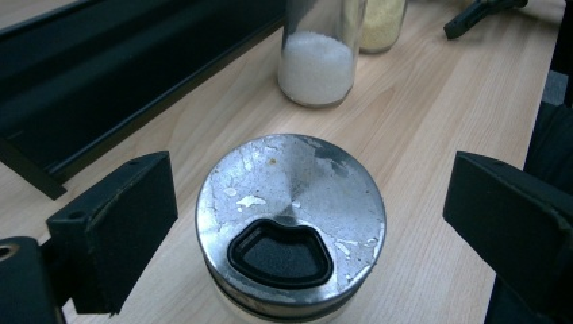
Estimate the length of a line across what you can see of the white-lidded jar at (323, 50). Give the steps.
Actual span ≈ 6.2 cm
Opposite edges: (282, 46), (358, 55)
Span in pixels = √((358 − 282)² + (55 − 46)²) = 77 px
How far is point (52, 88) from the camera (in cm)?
24.3
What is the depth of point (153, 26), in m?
0.305
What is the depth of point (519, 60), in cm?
32.2
